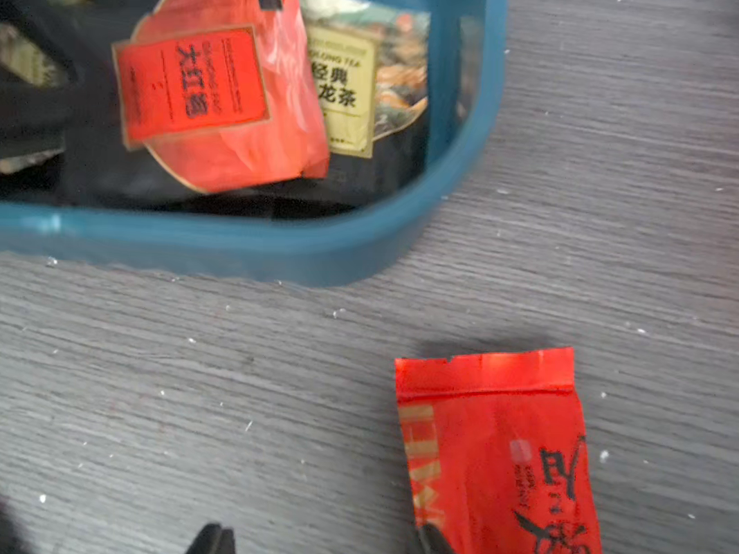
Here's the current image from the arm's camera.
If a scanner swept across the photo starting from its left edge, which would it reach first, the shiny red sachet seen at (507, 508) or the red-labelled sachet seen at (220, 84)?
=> the red-labelled sachet
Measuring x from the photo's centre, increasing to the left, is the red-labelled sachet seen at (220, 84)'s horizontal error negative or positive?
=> positive
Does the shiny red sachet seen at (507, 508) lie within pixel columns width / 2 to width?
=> yes
